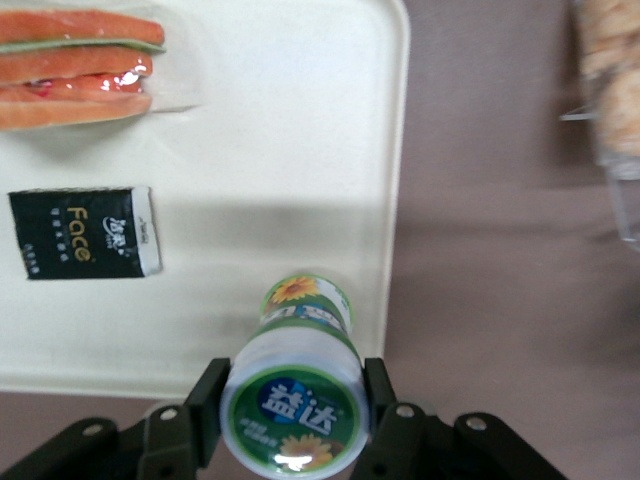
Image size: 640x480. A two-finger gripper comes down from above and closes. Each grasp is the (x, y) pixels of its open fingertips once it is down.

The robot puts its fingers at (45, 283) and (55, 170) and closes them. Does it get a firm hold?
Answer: Yes

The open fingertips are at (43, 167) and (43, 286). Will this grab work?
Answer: Yes

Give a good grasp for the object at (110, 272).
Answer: [[49, 172], [140, 286]]

